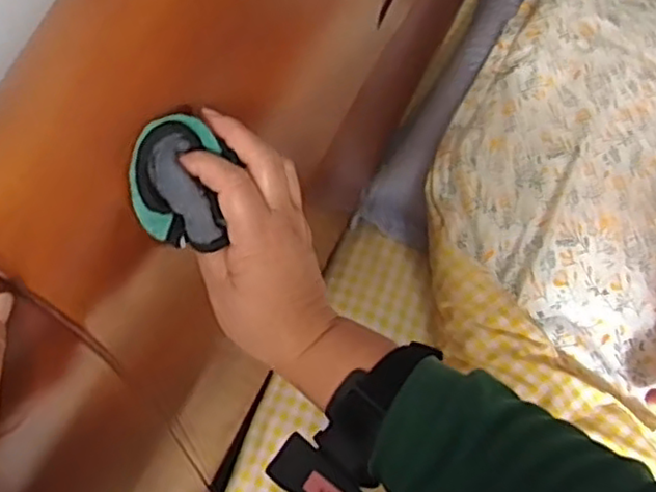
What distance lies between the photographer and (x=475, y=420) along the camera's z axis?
349mm

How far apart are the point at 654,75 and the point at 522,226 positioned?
1.056 ft

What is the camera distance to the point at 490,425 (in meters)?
0.35

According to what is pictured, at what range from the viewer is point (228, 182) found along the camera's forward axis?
37.8cm

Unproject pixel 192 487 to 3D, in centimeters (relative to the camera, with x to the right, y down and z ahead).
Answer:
(-14.3, 25.5, 75.2)

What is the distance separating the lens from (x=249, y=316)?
38.8 cm

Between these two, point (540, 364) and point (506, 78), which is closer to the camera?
point (540, 364)

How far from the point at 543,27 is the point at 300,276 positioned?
0.72 meters

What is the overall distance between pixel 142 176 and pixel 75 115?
0.04 meters

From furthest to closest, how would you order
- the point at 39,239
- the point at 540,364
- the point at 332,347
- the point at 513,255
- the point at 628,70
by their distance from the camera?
the point at 628,70, the point at 513,255, the point at 540,364, the point at 332,347, the point at 39,239

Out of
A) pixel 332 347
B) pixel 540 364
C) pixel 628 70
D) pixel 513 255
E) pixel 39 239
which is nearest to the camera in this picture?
pixel 39 239

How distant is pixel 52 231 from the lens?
0.36 m

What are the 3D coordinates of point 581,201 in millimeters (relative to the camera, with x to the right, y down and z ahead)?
(328, -57, 908)

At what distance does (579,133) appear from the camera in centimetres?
93.0

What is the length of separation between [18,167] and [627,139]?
33.03 inches

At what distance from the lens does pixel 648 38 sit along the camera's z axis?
99.4 cm

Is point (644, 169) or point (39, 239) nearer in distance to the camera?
point (39, 239)

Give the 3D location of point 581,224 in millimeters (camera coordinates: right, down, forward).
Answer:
(326, -27, 901)

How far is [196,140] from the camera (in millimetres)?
388

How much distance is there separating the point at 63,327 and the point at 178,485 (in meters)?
0.44

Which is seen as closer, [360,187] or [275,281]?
[275,281]

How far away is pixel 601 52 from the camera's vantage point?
3.210 ft

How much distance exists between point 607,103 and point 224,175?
73.9 cm
